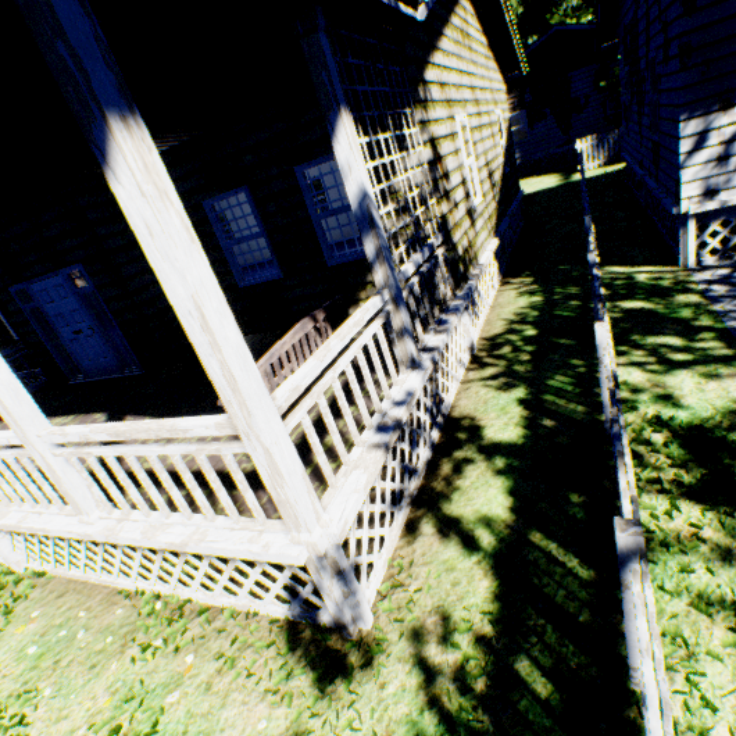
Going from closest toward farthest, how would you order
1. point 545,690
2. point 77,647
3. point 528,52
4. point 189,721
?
point 545,690 < point 189,721 < point 77,647 < point 528,52

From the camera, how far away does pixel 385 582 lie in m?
3.81

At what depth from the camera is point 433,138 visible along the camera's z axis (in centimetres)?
651

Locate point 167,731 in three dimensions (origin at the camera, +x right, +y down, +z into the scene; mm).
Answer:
(-1509, 2742, 3314)

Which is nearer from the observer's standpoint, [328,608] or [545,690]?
[545,690]

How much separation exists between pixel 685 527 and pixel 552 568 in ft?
3.65

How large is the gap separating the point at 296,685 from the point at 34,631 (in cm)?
337

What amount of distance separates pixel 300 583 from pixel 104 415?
16.2 feet

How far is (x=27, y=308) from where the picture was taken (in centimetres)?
957

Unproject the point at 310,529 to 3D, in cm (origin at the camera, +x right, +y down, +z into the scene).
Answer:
(-39, 110, 299)

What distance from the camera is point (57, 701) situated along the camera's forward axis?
386 centimetres

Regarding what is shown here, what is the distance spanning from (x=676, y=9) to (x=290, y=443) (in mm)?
8380

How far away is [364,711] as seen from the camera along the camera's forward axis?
300cm

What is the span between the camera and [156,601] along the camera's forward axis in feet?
15.0

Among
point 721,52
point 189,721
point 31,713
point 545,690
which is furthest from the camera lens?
point 721,52

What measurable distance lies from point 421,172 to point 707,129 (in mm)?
4757

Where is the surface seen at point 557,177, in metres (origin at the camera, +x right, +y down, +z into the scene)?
(9.82, -9.83, 23.00)

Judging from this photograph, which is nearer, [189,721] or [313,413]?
[189,721]

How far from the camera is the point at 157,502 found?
3.72 meters

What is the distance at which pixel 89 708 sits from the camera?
3695mm

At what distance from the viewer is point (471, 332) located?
7.36 metres

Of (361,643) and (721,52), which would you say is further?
(721,52)

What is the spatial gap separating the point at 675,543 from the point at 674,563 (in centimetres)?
19
